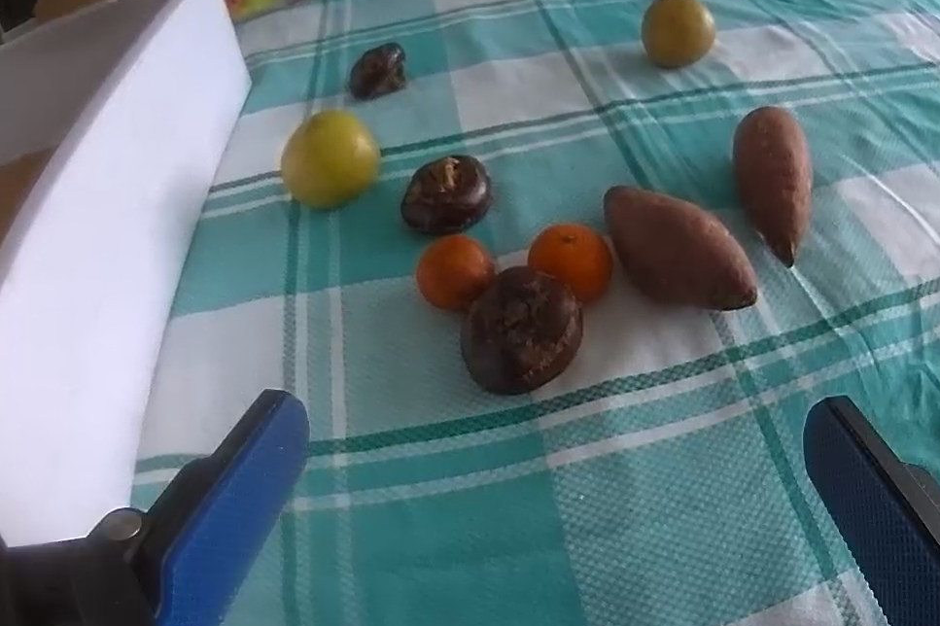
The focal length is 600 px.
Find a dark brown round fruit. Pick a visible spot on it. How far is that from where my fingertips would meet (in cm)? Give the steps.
Where the fingertips would meet: at (551, 381), depth ≈ 13.1 cm
Dark brown round fruit: at (524, 321), depth ≈ 21.8 cm
Ahead = object depth - fingertip depth = 21.8 - 13.1 = 8.7 cm
Right of the fingertips ≈ -1.0 cm
Down from the fingertips ≈ 0.0 cm
Straight-line distance = sqrt(ahead^2 + right^2 + down^2) = sqrt(8.7^2 + (-1.0)^2 + 0.0^2) = 8.8 cm
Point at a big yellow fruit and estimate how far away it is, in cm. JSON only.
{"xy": [330, 158], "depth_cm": 28.1}
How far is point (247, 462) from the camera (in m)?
0.085
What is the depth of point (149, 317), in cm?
23.6
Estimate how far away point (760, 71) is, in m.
0.381
